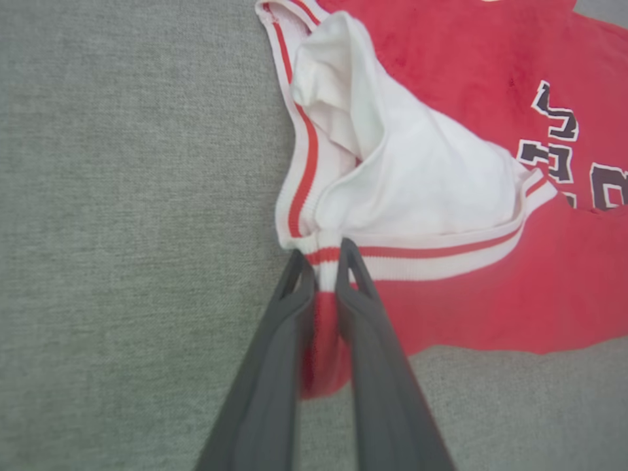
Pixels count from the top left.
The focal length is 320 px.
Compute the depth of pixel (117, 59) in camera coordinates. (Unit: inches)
5.8in.

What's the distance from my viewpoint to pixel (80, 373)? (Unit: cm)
12.0cm.

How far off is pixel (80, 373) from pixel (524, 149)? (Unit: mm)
240mm.

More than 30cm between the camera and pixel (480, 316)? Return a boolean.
False

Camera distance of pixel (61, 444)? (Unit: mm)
115mm.

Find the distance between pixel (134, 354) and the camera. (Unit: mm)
124mm.

